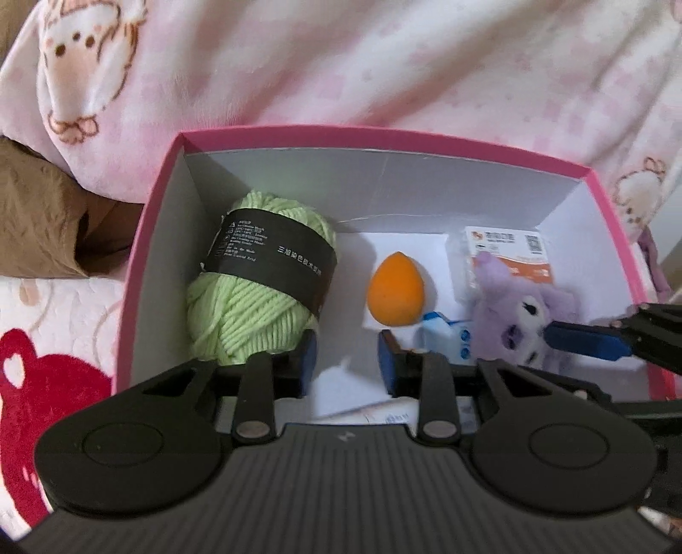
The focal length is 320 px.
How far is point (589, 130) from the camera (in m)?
0.172
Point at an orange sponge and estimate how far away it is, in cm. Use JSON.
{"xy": [396, 285], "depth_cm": 19.7}
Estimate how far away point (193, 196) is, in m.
0.176
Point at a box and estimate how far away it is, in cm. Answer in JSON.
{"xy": [391, 189], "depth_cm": 20.2}
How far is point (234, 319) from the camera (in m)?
0.143
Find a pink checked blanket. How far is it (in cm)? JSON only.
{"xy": [100, 81], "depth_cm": 11.8}
